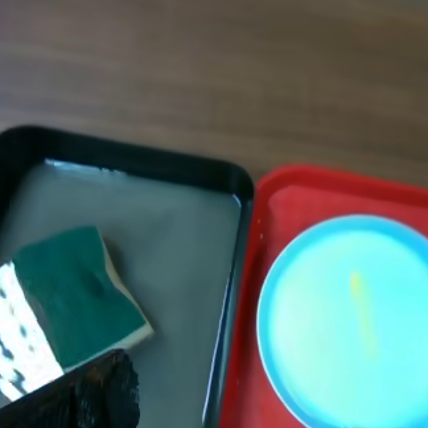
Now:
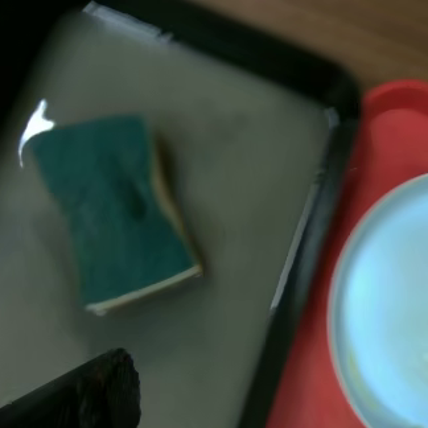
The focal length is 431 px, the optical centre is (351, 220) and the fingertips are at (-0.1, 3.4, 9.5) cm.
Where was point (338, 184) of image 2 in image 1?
[246, 246]
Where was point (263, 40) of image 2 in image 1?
[176, 159]
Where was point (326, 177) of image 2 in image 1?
[238, 243]
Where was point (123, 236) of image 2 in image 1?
[88, 311]
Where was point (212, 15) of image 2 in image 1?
[136, 150]
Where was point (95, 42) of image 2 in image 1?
[54, 184]
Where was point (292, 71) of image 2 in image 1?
[201, 176]
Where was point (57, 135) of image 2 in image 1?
[31, 248]
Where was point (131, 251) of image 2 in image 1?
[96, 321]
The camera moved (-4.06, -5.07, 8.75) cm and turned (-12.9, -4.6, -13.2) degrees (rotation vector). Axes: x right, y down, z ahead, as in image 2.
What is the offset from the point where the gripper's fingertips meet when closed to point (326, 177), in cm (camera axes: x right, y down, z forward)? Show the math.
Match in image 1: (238, 243)
Lens distortion: small
With the camera's turn undone = (238, 243) rotated by (12.9, 4.6, 13.2) degrees = (281, 124)
Disparity in y = 124 − 177 = -53 px
Pixels from centre = 124 − 220 = -96 px
Depth = (focal length × move down − pixels from centre × move ahead) / disparity = (431 × (-5.07) − (-96) × 8.75) / (-53) = (-2185.17 − (-840)) / (-53) = -1345.17 / (-53) = 25.4 cm
Right of the camera = (x − centre x) × depth / focal length = (326 − 351) × 25.4 / 431 = -1.5 cm
Down from the camera = (y − centre y) × depth / focal length = (177 − 220) × 25.4 / 431 = -2.5 cm
From the fingertips = (right, down, depth) − fingertips = (-1.5, -2.5, 25.4) − (-0.1, 3.4, 9.5) = (-1.4, -5.9, 15.9) cm
Would the fingertips close on that exact spot? no
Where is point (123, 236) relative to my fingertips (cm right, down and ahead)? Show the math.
Match in image 1: (88, 311)
Lens distortion: small
With the camera's turn undone = (88, 311) rotated by (12.9, 4.6, 13.2) degrees = (133, 157)
Disparity in y = 157 − 236 = -79 px
Pixels from centre = 157 − 220 = -63 px
Depth = (focal length × move down − pixels from centre × move ahead) / disparity = (431 × (-5.07) − (-63) × 8.75) / (-79) = (-2185.17 − (-551.25)) / (-79) = -1633.92 / (-79) = 20.7 cm
Right of the camera = (x − centre x) × depth / focal length = (123 − 351) × 20.7 / 431 = -11.0 cm
Down from the camera = (y − centre y) × depth / focal length = (236 − 220) × 20.7 / 431 = 0.8 cm
From the fingertips = (right, down, depth) − fingertips = (-11.0, 0.8, 20.7) − (-0.1, 3.4, 9.5) = (-10.9, -2.6, 11.2) cm
Would the fingertips close on that exact spot? no
